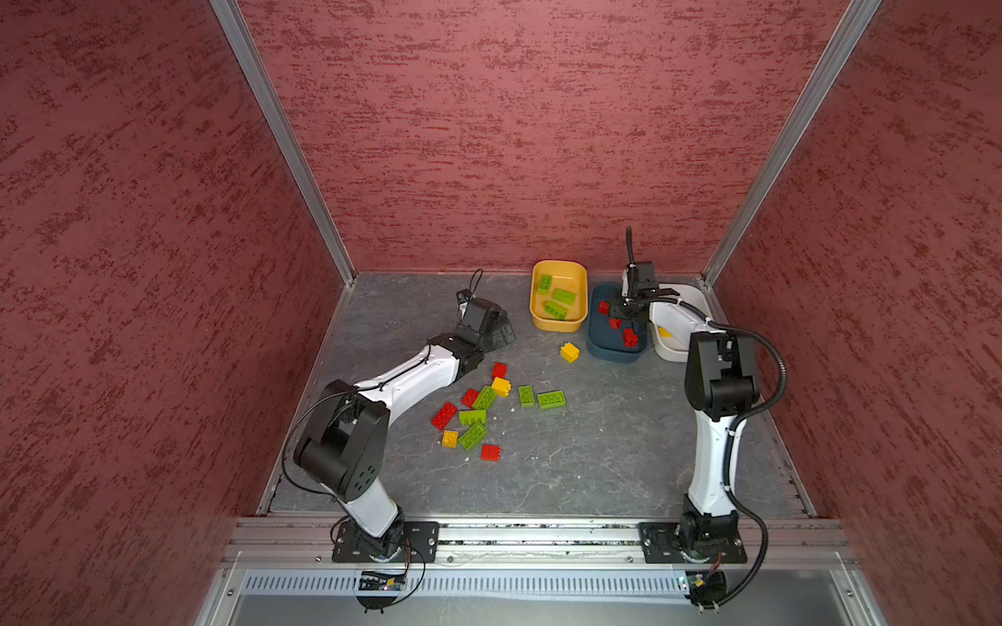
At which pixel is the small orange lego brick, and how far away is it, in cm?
(450, 439), 88.3 cm
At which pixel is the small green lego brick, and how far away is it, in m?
(526, 395), 0.947 m
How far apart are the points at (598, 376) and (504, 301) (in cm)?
36.7
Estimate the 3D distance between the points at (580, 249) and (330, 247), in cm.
77.2
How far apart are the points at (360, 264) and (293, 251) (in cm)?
28.9
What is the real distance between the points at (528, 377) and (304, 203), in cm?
77.1
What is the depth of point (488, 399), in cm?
93.9
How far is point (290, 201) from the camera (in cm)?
96.2
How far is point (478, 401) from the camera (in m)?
0.92
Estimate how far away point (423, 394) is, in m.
0.58
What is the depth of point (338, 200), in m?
1.06
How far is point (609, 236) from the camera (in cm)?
115.4
